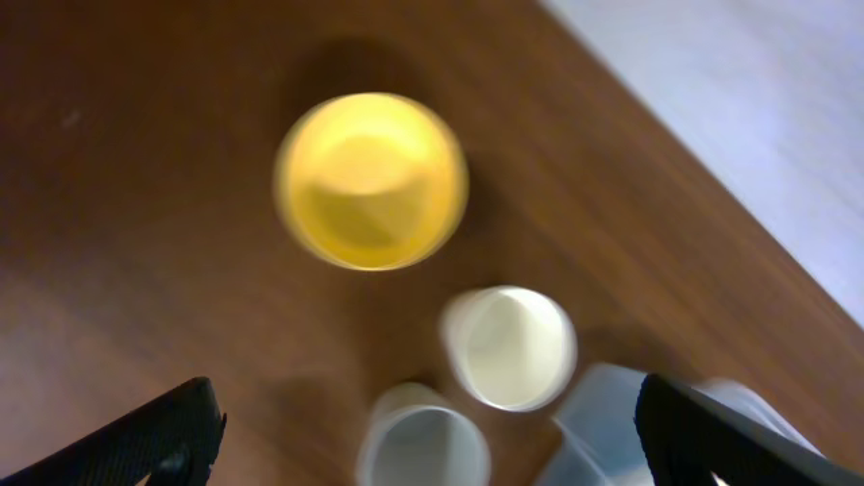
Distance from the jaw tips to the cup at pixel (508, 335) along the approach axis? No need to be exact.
I'd say 22cm.
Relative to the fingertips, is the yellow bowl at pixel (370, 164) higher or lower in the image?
In the image, the yellow bowl at pixel (370, 164) appears higher than the fingertips.
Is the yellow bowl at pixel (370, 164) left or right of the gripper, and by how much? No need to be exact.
Roughly 5cm left for the yellow bowl.
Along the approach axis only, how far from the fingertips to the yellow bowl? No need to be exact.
Estimated 26cm.
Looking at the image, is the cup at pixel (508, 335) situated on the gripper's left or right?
Going by the photo, right.
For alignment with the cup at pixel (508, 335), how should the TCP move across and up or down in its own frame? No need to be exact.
The gripper should go 6cm right and 15cm down.
